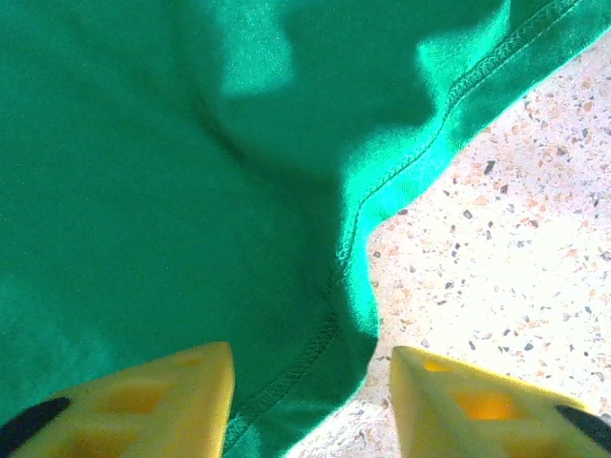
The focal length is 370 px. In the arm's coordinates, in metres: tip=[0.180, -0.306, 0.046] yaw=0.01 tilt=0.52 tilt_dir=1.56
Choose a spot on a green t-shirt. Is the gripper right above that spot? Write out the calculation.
Green t-shirt: pixel (206, 156)
Spot straight below the gripper: (310, 332)
Gap right in the image ≈ -0.035 m
Gap up in the image ≈ 0.060 m
Image right, in the arm's axes = (cos(yaw), sin(yaw)) = (cos(0.01), sin(0.01)) = (1.000, 0.010)
Image up, in the arm's axes = (-sin(yaw), cos(yaw)) = (-0.010, 1.000)
Move = gap right × image right + gap up × image up = -0.035 × (1.000, 0.010) + 0.060 × (-0.010, 1.000) = (-0.036, 0.060) m
New position = tip + move = (0.180, -0.306) + (-0.036, 0.060) = (0.144, -0.246) m
Distance to move = √((-0.036)² + 0.060²) = 0.070 m
Lined up (within 0.02 m)? 0.070 ≥ 0.02, so no
